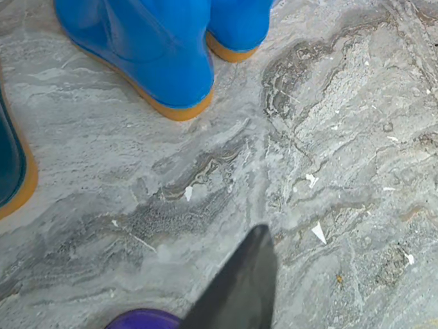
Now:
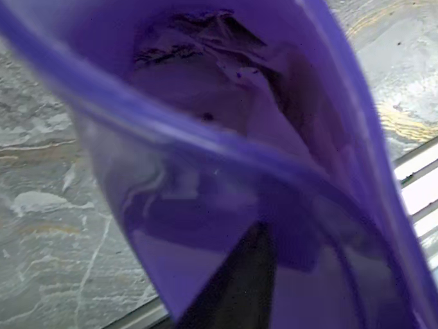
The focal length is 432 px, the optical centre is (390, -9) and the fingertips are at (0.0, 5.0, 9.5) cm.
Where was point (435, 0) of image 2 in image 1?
[427, 322]
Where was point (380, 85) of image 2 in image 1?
out of view
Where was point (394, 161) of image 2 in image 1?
out of view
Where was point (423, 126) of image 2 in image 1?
out of view
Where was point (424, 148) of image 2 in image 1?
out of view
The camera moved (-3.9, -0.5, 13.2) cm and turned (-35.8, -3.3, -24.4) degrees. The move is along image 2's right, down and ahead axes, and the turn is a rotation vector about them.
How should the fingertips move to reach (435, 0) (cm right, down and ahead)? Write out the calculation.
In image 1: (427, 322)
Lens distortion: small, but non-square pixels can throw off triangulation
Estimated depth ~ 35.6 cm
Right of the camera = (x - centre x) * depth / focal length = (435 - 390) * 35.6 / 432 = 3.7 cm
Down from the camera = (y - centre y) * depth / focal length = (0 - (-9)) * 35.6 / 432 = 0.7 cm
From the fingertips = (right, down, depth) - fingertips = (3.7, 0.7, 35.6) - (0.0, 5.0, 9.5) = (3.7, -4.3, 26.1) cm
Between the fingers? no
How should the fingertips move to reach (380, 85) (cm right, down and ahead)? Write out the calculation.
In image 1: out of view, so can't triangulate
Estimated depth ~ 34.0 cm
Right of the camera ~ -0.8 cm
Down from the camera ~ 6.9 cm
From the fingertips = (right, down, depth) - fingertips = (-0.8, 6.9, 34.0) - (0.0, 5.0, 9.5) = (-0.8, 1.9, 24.5) cm
Between the fingers? no
